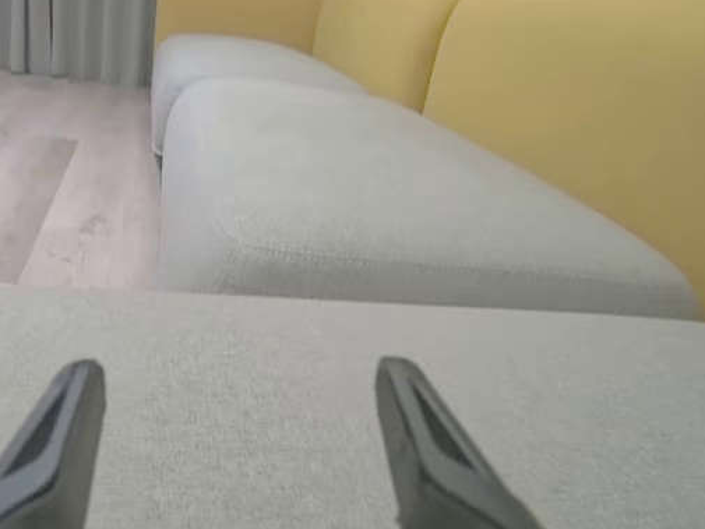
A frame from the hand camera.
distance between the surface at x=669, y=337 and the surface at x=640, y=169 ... 54.7 centimetres
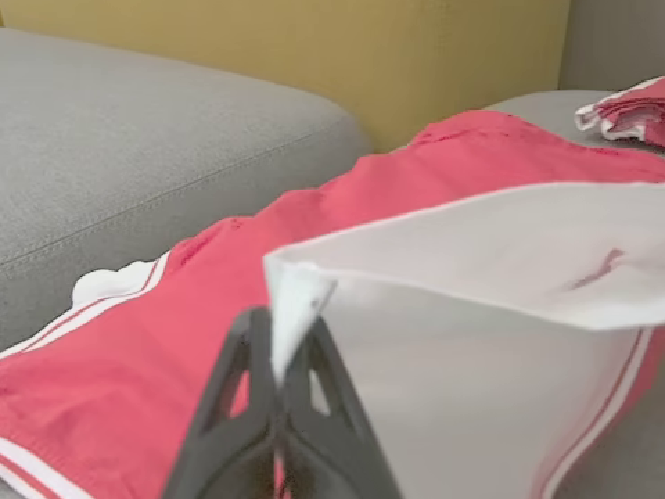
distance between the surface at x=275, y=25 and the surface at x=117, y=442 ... 73.3 centimetres
